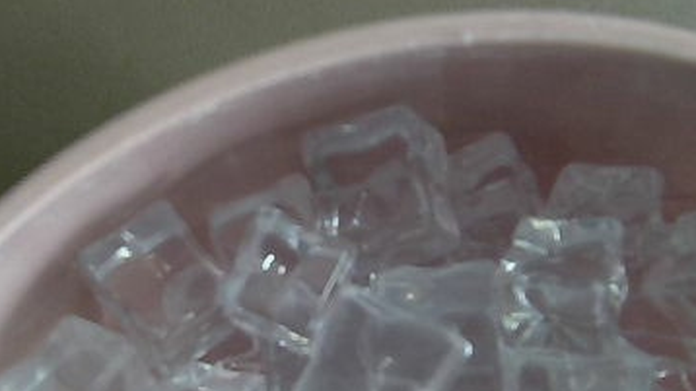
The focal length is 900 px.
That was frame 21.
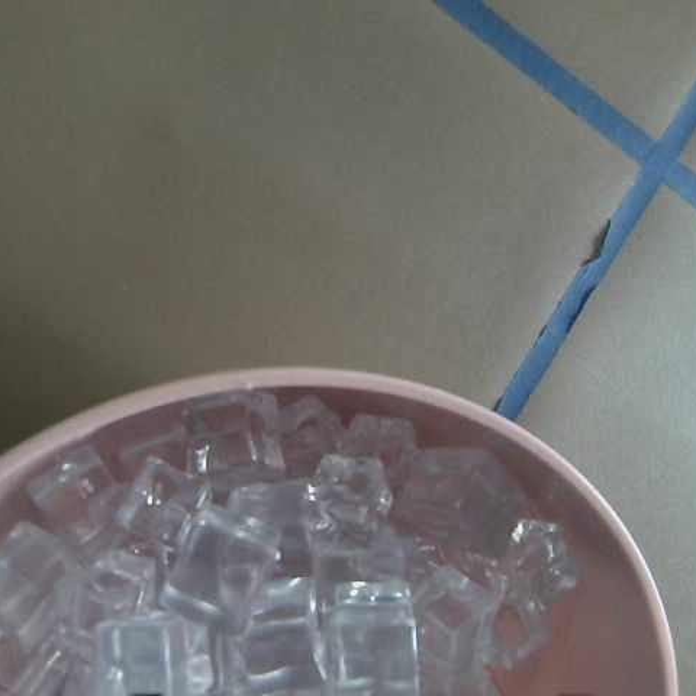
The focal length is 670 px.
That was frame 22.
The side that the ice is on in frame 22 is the left.
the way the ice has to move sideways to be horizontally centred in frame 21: right.
